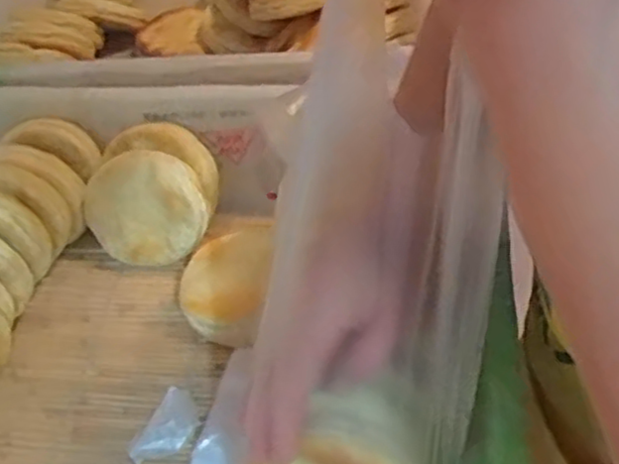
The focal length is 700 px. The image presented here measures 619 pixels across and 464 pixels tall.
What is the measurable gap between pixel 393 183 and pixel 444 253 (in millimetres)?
39

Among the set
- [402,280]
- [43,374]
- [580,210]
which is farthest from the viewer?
[43,374]

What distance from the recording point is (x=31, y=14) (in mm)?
725

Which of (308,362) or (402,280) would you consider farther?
(308,362)

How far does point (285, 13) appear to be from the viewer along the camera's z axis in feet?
2.146

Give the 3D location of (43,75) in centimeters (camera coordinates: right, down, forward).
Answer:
(-21.8, -12.8, 57.6)

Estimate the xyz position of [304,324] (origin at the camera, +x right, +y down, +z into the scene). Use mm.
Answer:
(-3, 45, 336)

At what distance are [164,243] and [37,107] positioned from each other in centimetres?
14.8

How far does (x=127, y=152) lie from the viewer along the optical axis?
1.753ft

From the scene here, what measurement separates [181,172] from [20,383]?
19.1 cm

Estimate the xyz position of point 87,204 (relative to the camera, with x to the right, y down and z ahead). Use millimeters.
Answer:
(-173, -21, 549)

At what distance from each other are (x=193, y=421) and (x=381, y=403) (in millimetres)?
162

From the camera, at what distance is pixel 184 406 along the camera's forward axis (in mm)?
467

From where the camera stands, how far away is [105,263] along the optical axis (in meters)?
0.575

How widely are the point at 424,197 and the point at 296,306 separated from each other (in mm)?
85

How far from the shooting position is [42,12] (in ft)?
2.395

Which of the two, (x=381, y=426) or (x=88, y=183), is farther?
(x=88, y=183)

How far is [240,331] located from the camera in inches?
19.22

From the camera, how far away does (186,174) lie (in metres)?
0.531

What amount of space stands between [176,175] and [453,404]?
0.291 m

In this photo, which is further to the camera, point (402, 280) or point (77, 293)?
point (77, 293)

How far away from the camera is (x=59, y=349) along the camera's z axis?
1.701 ft

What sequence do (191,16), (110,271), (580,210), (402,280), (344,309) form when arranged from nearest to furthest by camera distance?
(580,210), (402,280), (344,309), (110,271), (191,16)
